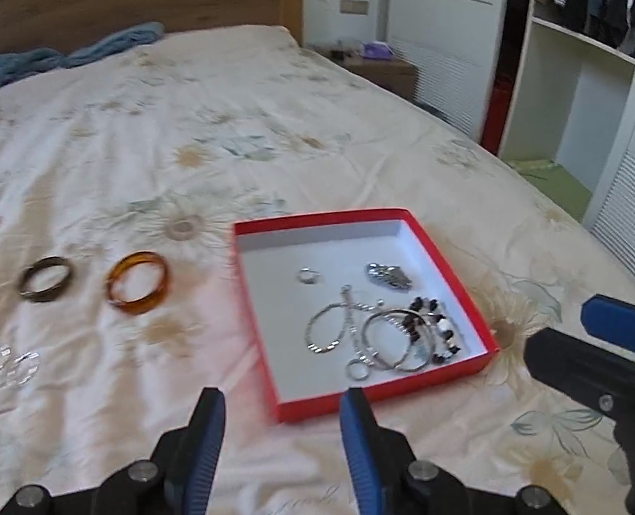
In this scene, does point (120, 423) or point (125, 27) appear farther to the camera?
point (125, 27)

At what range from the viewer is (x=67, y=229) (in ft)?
1.474

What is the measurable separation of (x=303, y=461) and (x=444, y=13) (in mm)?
1856

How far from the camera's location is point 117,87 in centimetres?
94.2

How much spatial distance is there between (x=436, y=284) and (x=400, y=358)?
102 mm

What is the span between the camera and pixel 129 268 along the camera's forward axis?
0.387 m

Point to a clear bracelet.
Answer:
(11,362)

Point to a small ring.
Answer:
(356, 370)

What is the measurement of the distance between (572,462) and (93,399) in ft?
1.381

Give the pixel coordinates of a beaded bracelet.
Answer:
(434,326)

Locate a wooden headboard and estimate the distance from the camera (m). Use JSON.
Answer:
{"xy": [112, 8], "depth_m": 1.265}

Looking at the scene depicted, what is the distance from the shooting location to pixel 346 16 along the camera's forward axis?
1.831 meters

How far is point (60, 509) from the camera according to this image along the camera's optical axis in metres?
0.056

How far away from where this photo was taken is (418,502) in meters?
0.069

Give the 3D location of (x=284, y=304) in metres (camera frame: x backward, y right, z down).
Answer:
(-0.370, -0.032, 0.045)

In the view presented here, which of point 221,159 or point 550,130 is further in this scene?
point 550,130

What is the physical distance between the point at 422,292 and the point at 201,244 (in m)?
0.249

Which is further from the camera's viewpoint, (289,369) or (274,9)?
(274,9)

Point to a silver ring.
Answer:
[309, 274]

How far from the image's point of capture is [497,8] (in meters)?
1.186

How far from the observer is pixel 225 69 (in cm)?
110.3

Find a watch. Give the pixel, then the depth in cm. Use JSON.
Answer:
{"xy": [388, 276], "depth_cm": 40.5}

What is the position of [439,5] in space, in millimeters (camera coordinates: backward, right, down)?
(-1469, 585, -1181)
